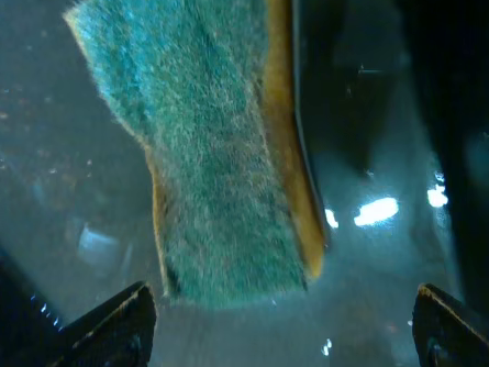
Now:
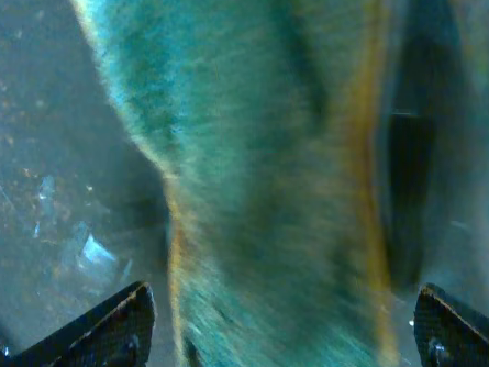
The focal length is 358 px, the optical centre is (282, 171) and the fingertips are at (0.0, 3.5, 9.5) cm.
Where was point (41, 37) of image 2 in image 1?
[46, 49]
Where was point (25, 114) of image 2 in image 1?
[37, 108]
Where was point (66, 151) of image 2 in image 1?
[69, 135]
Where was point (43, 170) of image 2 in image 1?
[52, 151]
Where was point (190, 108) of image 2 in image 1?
[153, 97]
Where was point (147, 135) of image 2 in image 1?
[127, 117]
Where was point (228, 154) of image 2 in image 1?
[181, 127]
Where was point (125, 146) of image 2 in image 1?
[112, 125]
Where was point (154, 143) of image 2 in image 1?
[131, 122]
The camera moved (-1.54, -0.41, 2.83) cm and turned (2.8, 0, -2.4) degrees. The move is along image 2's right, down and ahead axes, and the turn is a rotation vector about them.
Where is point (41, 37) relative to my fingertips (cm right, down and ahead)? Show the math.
In image 1: (46, 49)
Lens distortion: small
With the camera's turn undone = (46, 49) rotated by (-2.8, 0, 2.4) degrees = (55, 59)
Shift in y = 59 - 37 = 22 px
Pixels from centre = 59 - 171 = -112 px
Depth = (focal length * move down - pixels from centre * move ahead) / shift = (358 * (-0.41) - (-112) * 2.83) / 22 = (-146.78 - (-316.96)) / 22 = 170.18 / 22 = 7.7 cm
Right of the camera = (x - centre x) * depth / focal length = (41 - 282) * 7.7 / 358 = -5.2 cm
Down from the camera = (y - centre y) * depth / focal length = (37 - 171) * 7.7 / 358 = -2.9 cm
From the fingertips = (right, down, depth) - fingertips = (-5.2, -2.9, 7.7) - (0.0, 3.5, 9.5) = (-5.2, -6.4, -1.8) cm
Between the fingers? no
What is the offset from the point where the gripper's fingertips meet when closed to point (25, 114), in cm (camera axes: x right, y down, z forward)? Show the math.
In image 1: (37, 108)
Lens distortion: small
With the camera's turn undone = (37, 108) rotated by (-2.8, 0, 2.4) degrees = (41, 116)
Shift in x = 41 - 25 = 16 px
Pixels from centre = 41 - 282 = -241 px
Depth = (focal length * move right - pixels from centre * move ahead) / shift = (358 * (-1.54) - (-241) * 2.83) / 16 = (-551.32 - (-682.03)) / 16 = 130.71 / 16 = 8.2 cm
Right of the camera = (x - centre x) * depth / focal length = (25 - 282) * 8.2 / 358 = -5.9 cm
Down from the camera = (y - centre y) * depth / focal length = (114 - 171) * 8.2 / 358 = -1.3 cm
From the fingertips = (right, down, depth) - fingertips = (-5.9, -1.3, 8.2) - (0.0, 3.5, 9.5) = (-5.9, -4.8, -1.3) cm
Between the fingers? no
